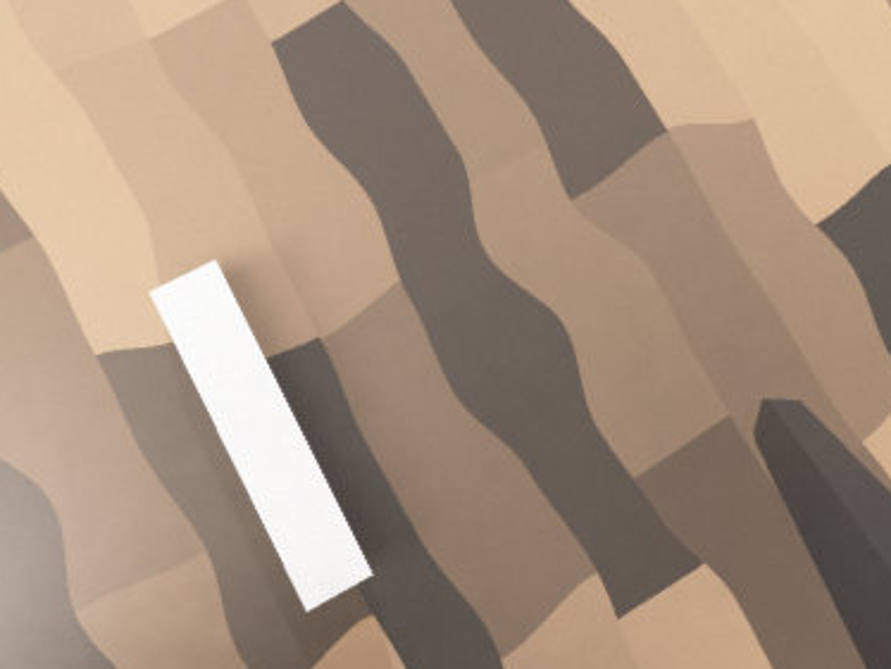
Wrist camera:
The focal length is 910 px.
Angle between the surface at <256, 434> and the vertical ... 90°
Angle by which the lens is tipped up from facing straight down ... 12°
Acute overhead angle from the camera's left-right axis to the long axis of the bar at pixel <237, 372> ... 62°
